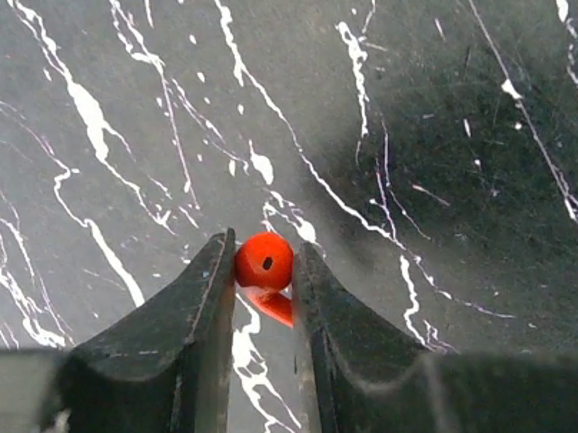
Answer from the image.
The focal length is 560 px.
Of pixel (338, 259) and pixel (429, 85), the one with the larger depth is pixel (338, 259).
Going straight from pixel (301, 263) to pixel (338, 259) covers 4 centimetres.
The scene depth at pixel (100, 29) is 16 centimetres.
Pixel (268, 215) is at a depth of 17 centimetres.
